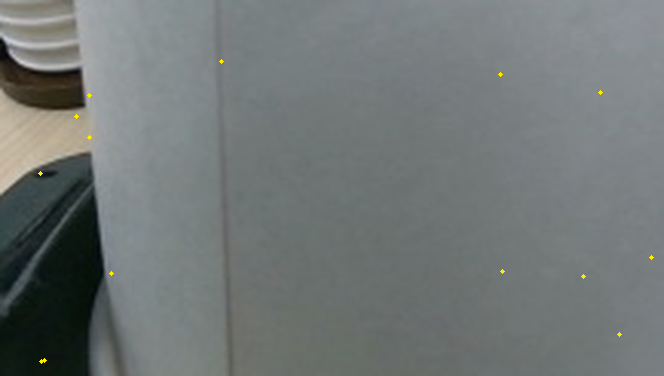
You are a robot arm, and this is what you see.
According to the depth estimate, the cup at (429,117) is 5 centimetres from the camera.
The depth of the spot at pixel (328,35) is 5 centimetres.
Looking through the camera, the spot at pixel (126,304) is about 7 centimetres away.
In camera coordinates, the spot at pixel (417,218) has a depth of 5 centimetres.
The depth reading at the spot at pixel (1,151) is 26 centimetres.
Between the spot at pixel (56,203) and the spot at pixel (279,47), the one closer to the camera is the spot at pixel (279,47).
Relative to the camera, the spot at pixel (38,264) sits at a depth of 7 centimetres.
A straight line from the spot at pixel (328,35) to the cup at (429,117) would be 1 centimetre long.
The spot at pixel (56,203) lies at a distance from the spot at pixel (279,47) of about 4 centimetres.
